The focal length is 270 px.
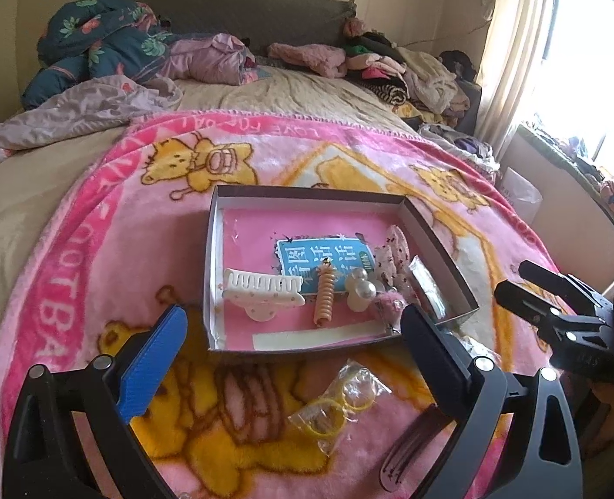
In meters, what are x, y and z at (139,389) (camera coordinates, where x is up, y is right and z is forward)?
(-0.046, -0.052, 0.065)

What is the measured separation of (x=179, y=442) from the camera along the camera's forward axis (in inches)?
5.92

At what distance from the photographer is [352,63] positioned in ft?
4.584

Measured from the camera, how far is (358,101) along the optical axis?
3.477ft

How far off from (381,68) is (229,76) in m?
0.968

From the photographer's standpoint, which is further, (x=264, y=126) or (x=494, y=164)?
(x=494, y=164)

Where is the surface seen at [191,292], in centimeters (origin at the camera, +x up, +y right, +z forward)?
(-4.5, -11.5, 25.1)

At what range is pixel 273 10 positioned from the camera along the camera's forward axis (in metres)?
1.263

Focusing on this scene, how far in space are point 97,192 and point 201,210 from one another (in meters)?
0.183

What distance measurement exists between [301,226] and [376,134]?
54.0 centimetres

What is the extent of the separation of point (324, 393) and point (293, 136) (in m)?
0.531

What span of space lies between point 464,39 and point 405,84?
936 millimetres

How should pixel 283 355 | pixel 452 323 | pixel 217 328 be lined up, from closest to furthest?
pixel 283 355, pixel 217 328, pixel 452 323

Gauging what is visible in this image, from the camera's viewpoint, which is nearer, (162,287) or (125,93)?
(162,287)

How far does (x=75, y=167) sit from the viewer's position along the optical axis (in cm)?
37.7

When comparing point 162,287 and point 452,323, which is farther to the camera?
point 452,323

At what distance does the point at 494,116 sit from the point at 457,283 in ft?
5.773

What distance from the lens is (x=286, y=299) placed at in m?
0.238

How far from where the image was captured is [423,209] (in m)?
0.475

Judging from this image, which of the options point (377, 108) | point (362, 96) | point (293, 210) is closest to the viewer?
point (293, 210)

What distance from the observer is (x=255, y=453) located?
16.6 cm

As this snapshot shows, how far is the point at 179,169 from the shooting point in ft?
1.299

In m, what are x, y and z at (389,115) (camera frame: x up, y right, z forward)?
(0.538, 0.343, 0.962)
